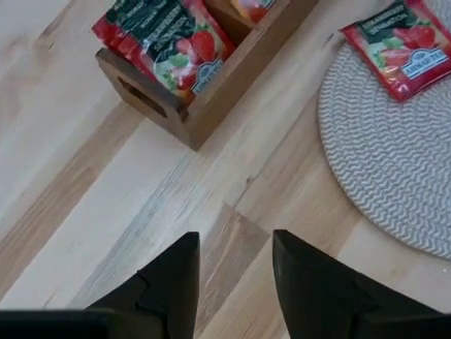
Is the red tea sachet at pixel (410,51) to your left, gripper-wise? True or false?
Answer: False
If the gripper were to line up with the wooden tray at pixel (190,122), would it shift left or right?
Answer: Left
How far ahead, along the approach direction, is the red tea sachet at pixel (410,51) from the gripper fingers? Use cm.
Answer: Approx. 16.4 cm
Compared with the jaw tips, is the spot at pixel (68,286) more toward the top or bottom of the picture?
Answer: Bottom
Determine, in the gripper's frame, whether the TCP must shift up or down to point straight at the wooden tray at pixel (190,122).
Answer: Up
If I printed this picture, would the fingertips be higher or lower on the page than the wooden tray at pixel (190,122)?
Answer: Lower
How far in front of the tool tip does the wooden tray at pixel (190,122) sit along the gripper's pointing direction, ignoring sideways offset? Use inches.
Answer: Approx. 4.6 in
